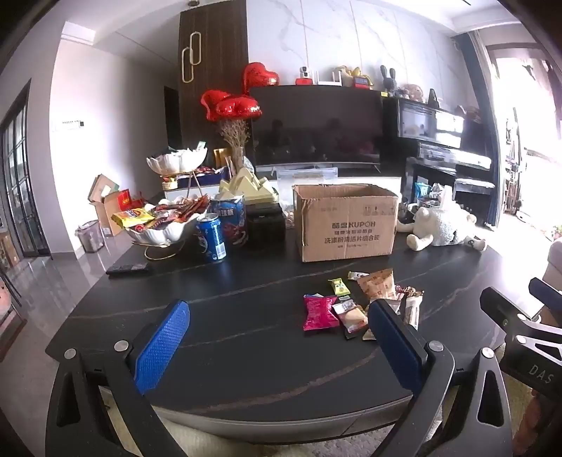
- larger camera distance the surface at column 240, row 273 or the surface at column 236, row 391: the surface at column 240, row 273
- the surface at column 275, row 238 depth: 603 mm
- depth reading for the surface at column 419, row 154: 1320 mm
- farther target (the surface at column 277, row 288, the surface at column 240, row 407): the surface at column 277, row 288
